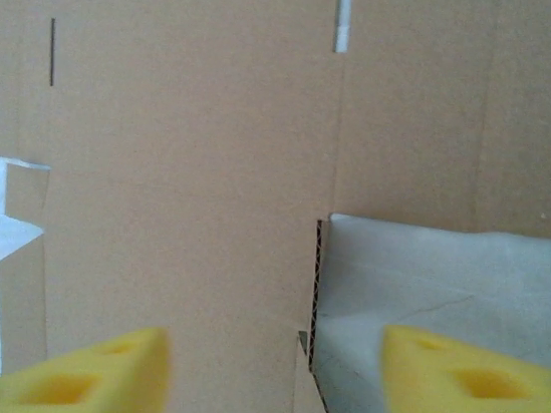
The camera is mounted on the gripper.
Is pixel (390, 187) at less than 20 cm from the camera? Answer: Yes
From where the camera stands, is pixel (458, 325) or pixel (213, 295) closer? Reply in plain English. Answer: Pixel (458, 325) is nearer.
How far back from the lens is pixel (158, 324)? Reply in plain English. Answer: Depth: 18.4 cm.
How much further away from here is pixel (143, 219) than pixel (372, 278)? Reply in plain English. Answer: Approximately 7.3 cm.
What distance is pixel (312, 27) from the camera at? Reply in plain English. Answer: That's 12.7 cm.
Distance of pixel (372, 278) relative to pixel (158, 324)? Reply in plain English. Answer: Straight line: 11.4 cm.
